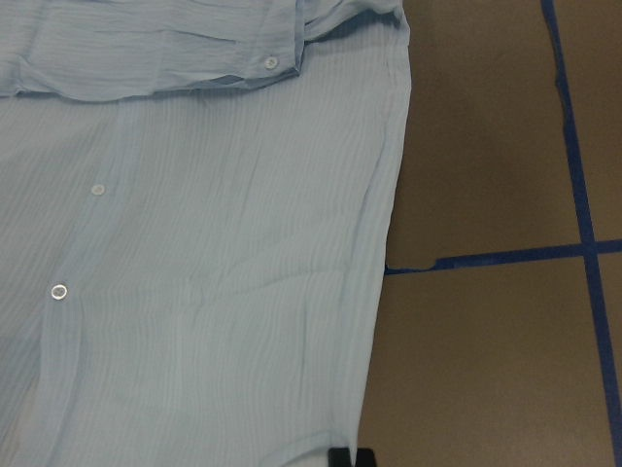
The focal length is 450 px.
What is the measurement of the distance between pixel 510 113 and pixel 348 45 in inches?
5.86

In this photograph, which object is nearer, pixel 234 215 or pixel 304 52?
pixel 234 215

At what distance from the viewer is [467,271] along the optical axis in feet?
1.199

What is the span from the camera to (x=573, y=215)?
358mm

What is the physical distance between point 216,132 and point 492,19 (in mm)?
258

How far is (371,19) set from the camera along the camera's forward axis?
38.6 cm

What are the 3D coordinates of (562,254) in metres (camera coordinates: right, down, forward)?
(0.197, 0.018, 0.354)

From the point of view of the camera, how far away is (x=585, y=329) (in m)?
0.341

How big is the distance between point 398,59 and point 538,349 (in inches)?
10.20

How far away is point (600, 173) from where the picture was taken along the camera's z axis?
0.359 meters

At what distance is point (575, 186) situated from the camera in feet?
1.182

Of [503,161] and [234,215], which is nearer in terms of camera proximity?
[234,215]

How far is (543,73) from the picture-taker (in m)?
0.377

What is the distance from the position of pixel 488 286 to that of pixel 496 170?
0.318 ft

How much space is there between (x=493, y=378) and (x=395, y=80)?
25.2 centimetres

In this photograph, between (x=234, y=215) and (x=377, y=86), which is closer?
(x=234, y=215)

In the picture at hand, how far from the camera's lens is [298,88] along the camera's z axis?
37.4 cm

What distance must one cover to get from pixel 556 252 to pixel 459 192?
0.089 m

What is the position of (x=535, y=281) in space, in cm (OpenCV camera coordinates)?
(17.6, 3.9, 35.4)

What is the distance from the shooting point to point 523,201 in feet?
1.207

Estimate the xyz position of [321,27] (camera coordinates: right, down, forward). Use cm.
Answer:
(0.8, -17.4, 38.3)
